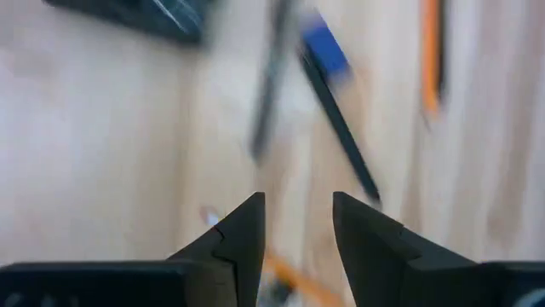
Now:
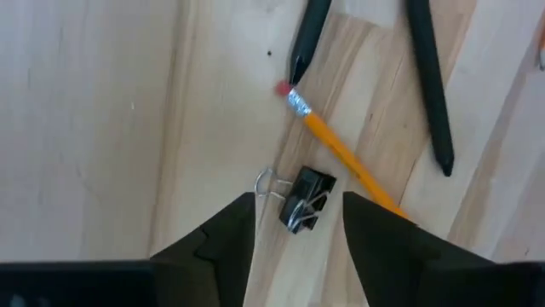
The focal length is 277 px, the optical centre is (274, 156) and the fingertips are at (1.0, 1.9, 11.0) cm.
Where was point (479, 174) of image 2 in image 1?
[406, 207]
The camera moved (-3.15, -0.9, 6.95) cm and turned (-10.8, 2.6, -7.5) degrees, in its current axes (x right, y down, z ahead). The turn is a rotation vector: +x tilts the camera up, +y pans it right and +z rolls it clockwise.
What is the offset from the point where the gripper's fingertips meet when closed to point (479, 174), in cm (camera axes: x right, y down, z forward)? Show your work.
In image 1: (406, 207)
Lens distortion: small
Without the rotation = (406, 207) rotated by (10.8, -2.6, 7.5) degrees = (384, 169)
Disparity in x = 384 - 479 = -95 px
Pixels from centre = 384 - 274 = 110 px
Depth = (focal length × move right - pixels from centre × move ahead) / disparity = (277 × (-3.15) - 110 × 6.95) / (-95) = (-872.55 - 764.5) / (-95) = -1637.05 / (-95) = 17.2 cm
Right of the camera ≈ 12.9 cm
Down from the camera ≈ 1.1 cm
From the fingertips = (right, down, depth) - fingertips = (12.9, 1.1, 17.2) - (1.0, 1.9, 11.0) = (11.9, -0.8, 6.2) cm
Between the fingers? no
